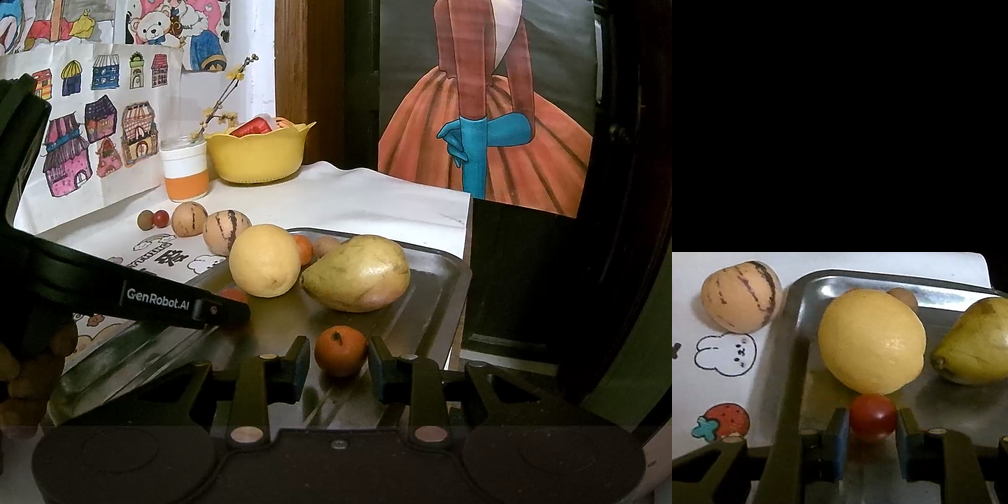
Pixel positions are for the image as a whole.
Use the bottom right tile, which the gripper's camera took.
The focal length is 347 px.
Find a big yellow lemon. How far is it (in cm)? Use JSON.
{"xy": [871, 340], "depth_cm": 16.8}
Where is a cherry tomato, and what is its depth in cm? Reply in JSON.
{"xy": [873, 415], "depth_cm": 15.1}
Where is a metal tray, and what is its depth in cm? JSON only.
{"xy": [795, 331], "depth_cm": 21.5}
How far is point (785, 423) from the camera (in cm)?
16.3
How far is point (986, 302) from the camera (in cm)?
20.3
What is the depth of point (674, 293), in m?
0.233
